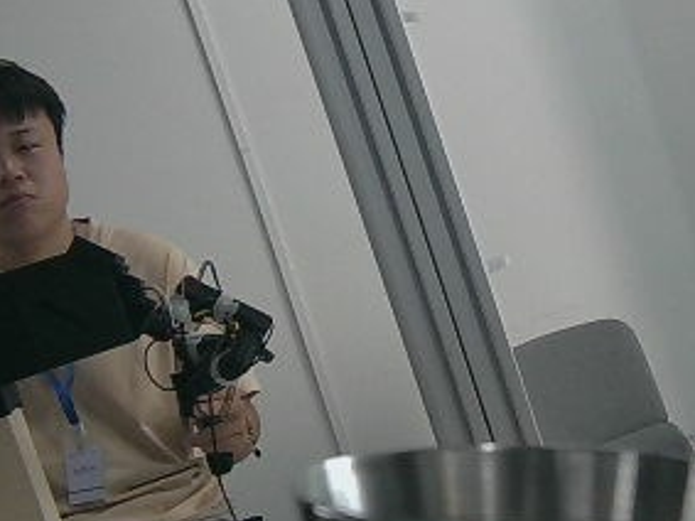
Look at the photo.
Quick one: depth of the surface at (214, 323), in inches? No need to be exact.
56
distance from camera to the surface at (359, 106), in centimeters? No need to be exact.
71
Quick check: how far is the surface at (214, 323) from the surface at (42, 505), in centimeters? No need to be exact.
29
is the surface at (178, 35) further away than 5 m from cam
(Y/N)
N.
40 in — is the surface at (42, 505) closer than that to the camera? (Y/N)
N.
